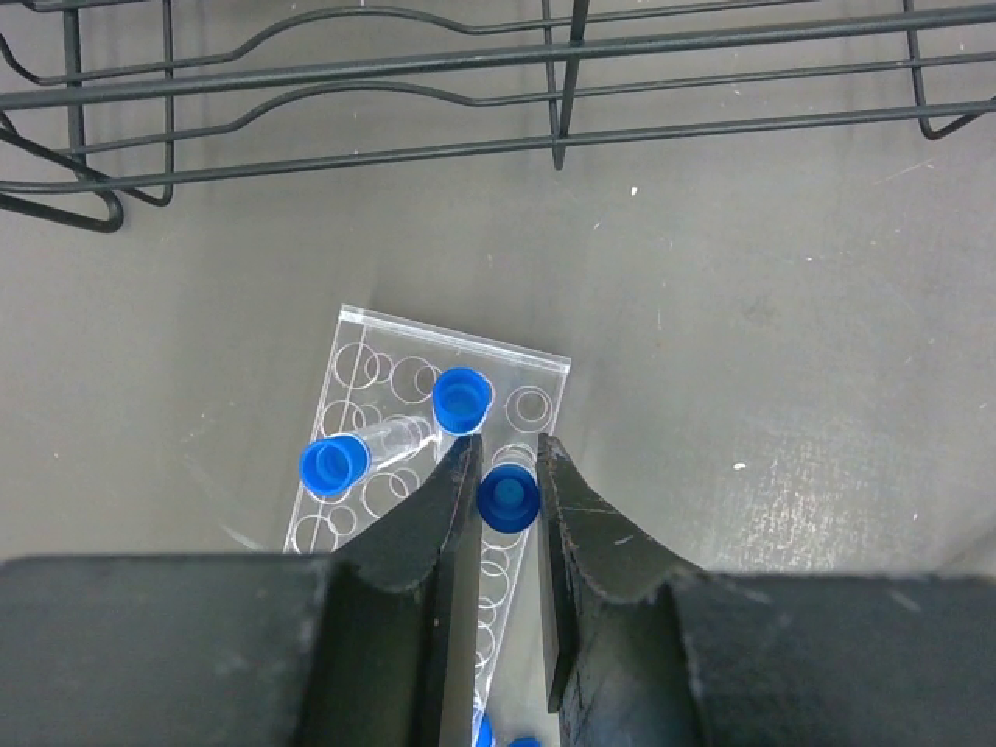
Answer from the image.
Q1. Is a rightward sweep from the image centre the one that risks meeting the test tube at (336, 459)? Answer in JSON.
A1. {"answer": "no"}

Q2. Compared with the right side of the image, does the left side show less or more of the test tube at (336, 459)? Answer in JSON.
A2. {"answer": "more"}

